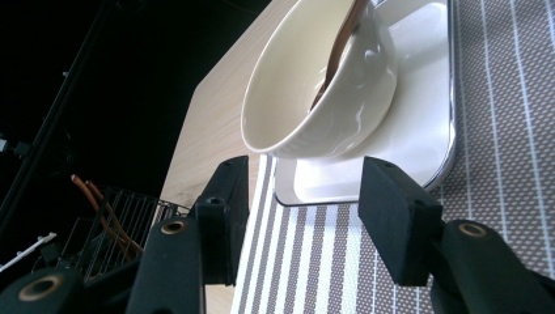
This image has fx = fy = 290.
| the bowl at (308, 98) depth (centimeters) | 24.4 |
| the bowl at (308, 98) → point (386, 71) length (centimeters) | 8.9 |
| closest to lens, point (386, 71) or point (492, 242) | point (492, 242) |
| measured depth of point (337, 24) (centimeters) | 20.6 |
